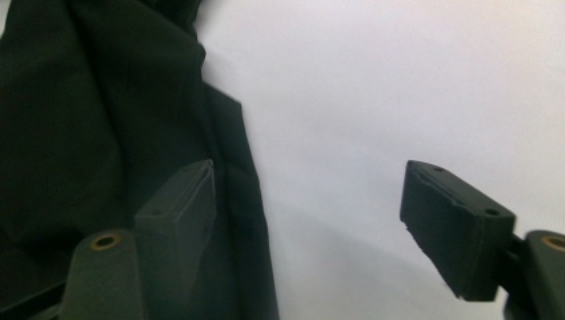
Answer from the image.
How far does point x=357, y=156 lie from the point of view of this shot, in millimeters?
162 millimeters
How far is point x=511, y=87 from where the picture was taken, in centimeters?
18.9 centimeters
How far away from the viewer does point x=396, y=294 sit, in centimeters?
12.4 centimeters
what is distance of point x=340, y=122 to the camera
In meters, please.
0.176 meters
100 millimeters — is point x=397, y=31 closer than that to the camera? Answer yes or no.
no
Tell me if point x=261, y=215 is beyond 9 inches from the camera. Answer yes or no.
no
